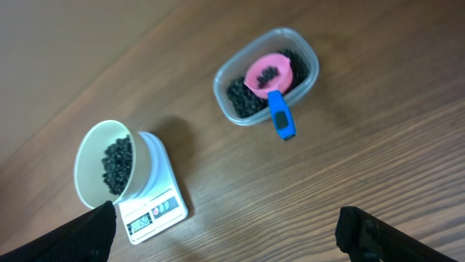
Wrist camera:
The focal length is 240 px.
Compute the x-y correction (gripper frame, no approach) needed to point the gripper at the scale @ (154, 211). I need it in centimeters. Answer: Aligning the claw with the scale @ (154, 211) in the end effector's frame takes 15.3 cm to the left and 27.0 cm down.
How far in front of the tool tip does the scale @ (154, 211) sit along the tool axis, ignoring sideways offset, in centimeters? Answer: About 28.6 cm along the axis.
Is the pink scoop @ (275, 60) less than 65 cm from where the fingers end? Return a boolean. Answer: true
